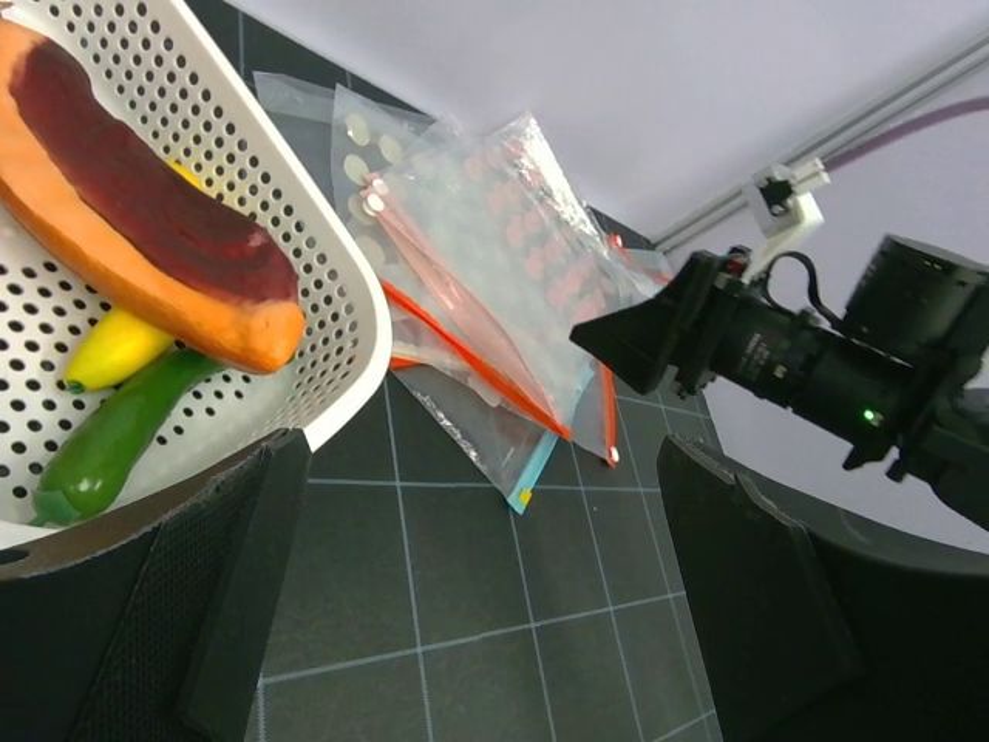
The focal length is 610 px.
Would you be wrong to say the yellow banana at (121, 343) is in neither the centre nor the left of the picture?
yes

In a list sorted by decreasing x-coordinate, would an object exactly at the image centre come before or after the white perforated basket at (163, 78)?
before

